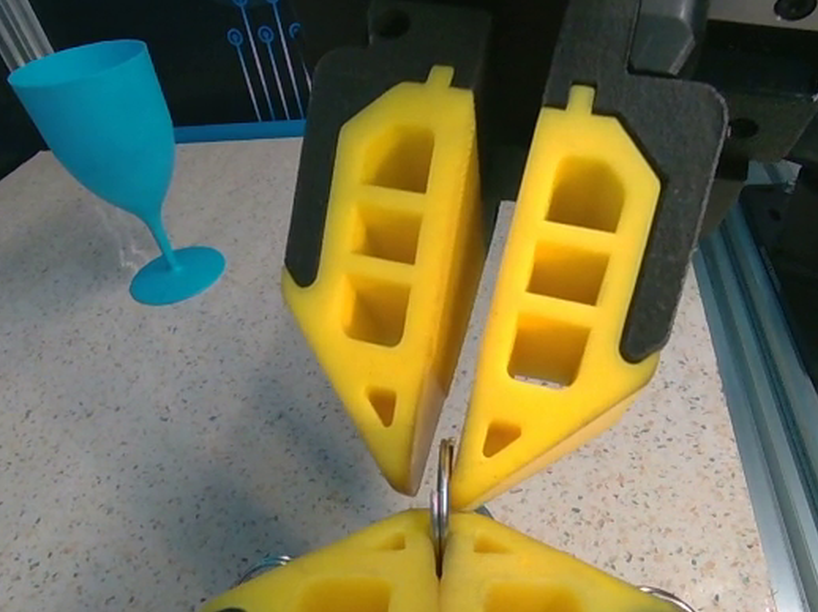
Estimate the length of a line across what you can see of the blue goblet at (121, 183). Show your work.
Physical size ≈ 18.0 cm
Edge pixels: (72, 50), (165, 303)
Size in pixels = √((165 - 72)² + (303 - 50)²) = 270 px
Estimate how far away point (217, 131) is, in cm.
71.1
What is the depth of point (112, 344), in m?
0.428
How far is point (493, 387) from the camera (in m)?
0.090
